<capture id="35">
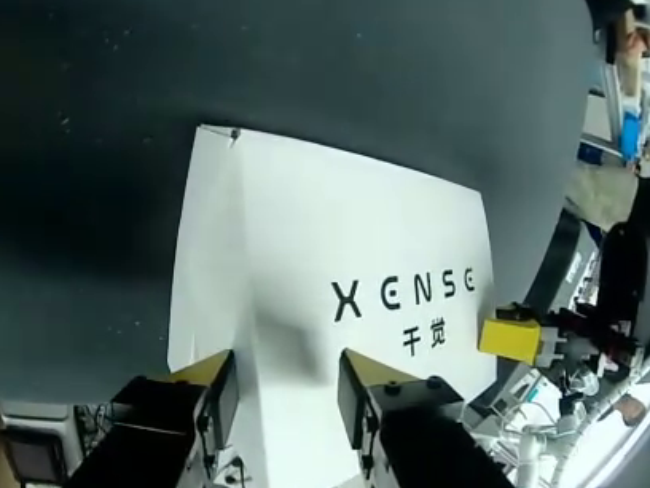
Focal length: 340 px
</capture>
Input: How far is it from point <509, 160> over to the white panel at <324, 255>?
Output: 0.303 m.
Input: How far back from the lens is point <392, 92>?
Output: 0.199 m.
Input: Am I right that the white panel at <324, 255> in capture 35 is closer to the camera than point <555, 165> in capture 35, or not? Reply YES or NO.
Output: YES.
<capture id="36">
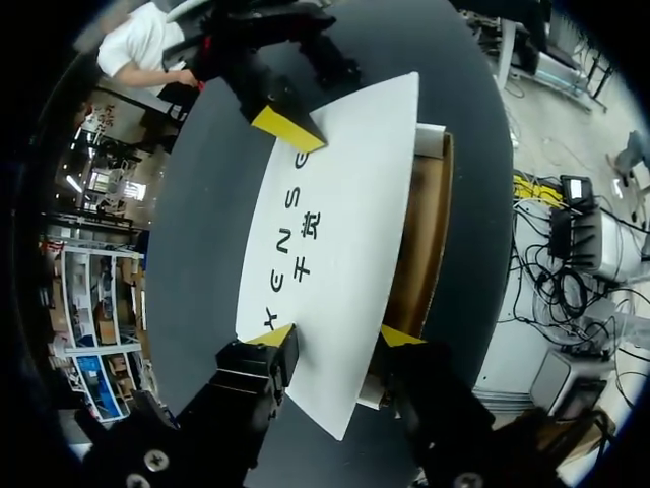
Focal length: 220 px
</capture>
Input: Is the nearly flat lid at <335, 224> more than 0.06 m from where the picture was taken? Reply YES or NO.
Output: YES.
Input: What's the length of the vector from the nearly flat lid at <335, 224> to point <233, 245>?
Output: 0.194 m.
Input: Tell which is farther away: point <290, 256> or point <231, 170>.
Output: Point <231, 170>.
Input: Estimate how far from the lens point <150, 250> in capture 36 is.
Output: 0.423 m.
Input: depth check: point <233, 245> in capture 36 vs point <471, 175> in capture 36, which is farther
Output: Point <233, 245> in capture 36.
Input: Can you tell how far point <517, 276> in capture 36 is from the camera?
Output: 0.597 m.
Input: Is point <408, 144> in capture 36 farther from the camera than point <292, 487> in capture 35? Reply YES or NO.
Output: NO.
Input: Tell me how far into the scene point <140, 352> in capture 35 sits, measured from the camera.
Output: 0.167 m.
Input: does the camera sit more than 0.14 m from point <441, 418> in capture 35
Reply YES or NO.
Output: NO.
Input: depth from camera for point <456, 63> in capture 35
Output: 0.224 m.
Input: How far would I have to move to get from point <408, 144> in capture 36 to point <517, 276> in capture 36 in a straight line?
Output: 0.862 m.
